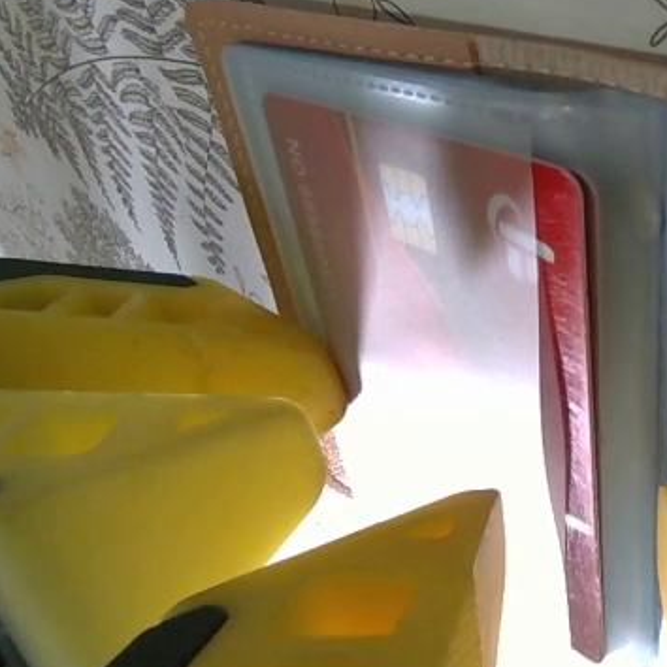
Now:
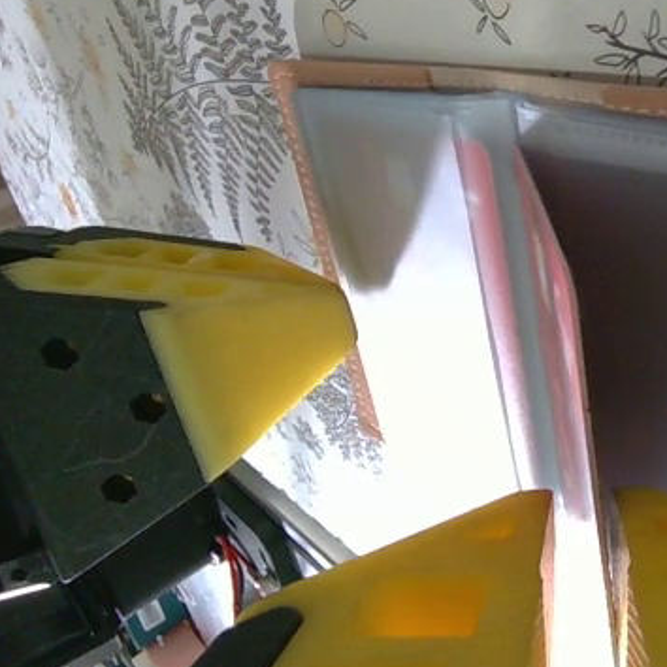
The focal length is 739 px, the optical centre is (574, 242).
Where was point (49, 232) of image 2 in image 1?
out of view
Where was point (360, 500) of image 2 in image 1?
hidden
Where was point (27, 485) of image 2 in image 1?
out of view
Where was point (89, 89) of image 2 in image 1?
out of view
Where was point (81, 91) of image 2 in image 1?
out of view
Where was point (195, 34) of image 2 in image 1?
out of view
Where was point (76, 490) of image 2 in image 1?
out of view
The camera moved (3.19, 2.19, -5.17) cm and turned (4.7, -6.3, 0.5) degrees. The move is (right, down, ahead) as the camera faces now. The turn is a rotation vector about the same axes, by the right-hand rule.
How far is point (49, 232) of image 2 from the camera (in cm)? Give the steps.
In image 1: out of view, so can't triangulate
Depth by eye ≈ 16.8 cm
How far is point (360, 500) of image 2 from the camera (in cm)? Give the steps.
In image 1: hidden, so can't triangulate
Depth by eye ≈ 26.1 cm
